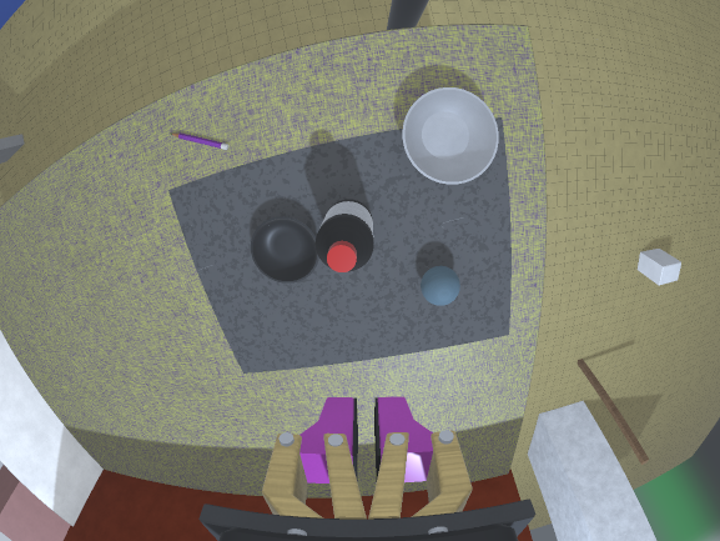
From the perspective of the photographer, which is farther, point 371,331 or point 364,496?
point 364,496

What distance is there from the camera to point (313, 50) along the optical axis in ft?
1.162

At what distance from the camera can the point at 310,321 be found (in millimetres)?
521

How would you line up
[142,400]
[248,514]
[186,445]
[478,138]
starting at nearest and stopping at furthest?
1. [248,514]
2. [478,138]
3. [142,400]
4. [186,445]

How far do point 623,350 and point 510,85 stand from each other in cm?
212.9

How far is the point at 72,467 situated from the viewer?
28.82 inches

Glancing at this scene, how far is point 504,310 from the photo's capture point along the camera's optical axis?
504 mm

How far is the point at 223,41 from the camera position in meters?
1.028

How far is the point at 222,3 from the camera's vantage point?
37.43 inches

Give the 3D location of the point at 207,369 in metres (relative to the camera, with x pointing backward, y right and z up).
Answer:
(-0.577, -0.300, -0.192)

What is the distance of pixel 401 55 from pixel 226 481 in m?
1.089

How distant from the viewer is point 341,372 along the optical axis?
22.27 inches

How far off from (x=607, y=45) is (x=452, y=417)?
1.658 meters

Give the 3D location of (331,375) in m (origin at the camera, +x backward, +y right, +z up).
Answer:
(-0.569, -0.052, -0.189)

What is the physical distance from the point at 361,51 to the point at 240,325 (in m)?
0.459

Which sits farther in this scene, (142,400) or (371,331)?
(142,400)

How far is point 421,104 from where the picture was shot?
0.357 metres
